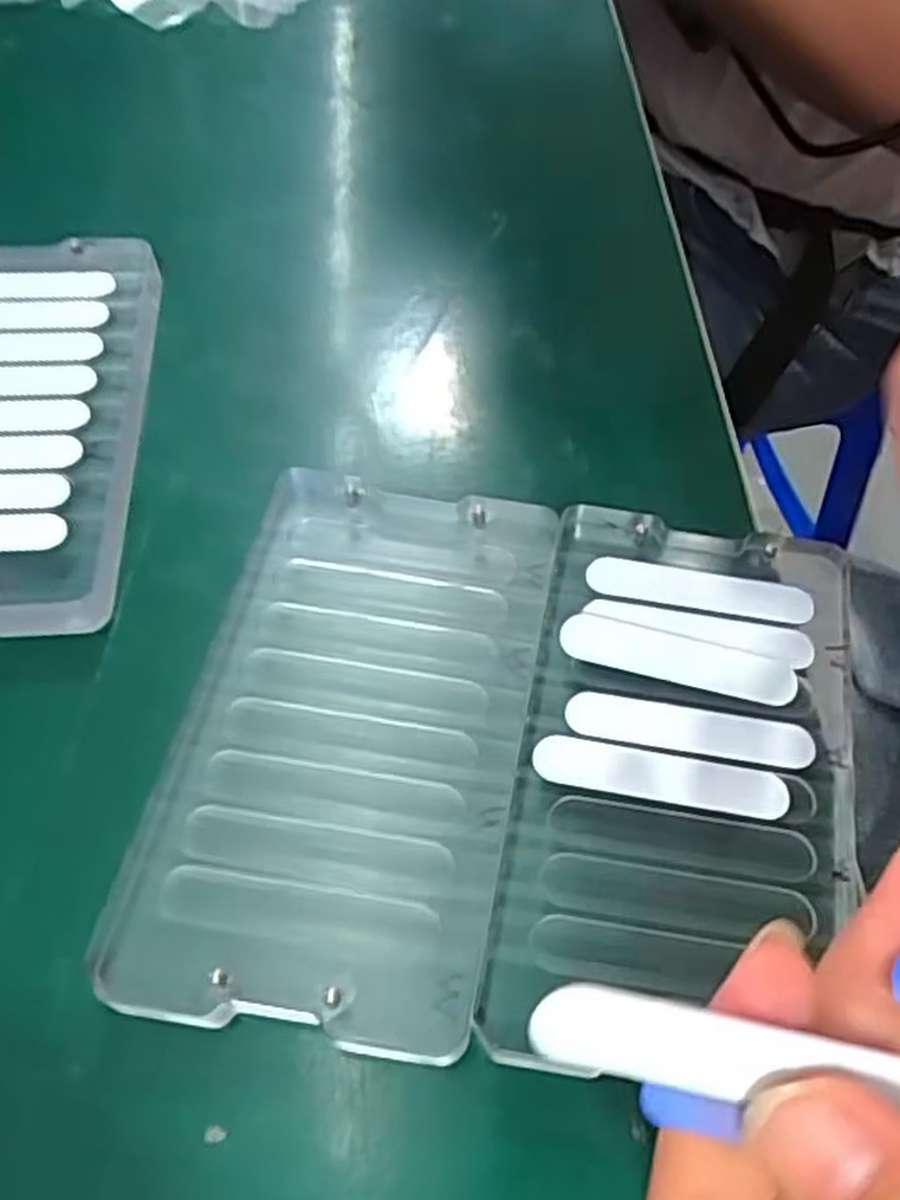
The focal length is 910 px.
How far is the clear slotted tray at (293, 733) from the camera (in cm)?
19.1
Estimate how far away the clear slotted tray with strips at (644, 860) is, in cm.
19.1
